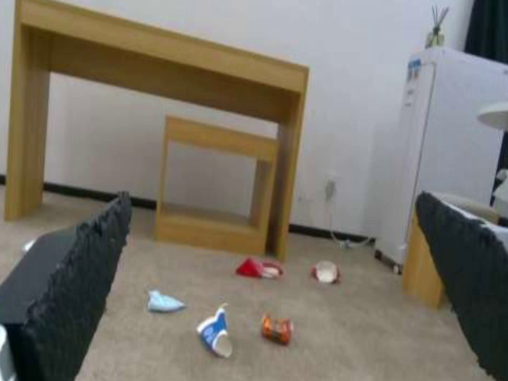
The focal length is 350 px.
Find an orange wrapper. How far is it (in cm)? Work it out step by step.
Pixel: (276, 327)
Edge pixels: (261, 327), (291, 333)
Apparent size = √((291 - 261)² + (333 - 327)²) = 31 px
True size ≈ 9.2 cm
Depth = focal length × true size / apparent size = 350 × 9.2 / 31 = 103.9 cm
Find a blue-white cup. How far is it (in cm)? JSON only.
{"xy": [216, 331], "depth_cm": 97.8}
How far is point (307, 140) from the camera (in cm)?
244.2
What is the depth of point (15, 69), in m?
1.469
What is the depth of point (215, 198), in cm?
232.8
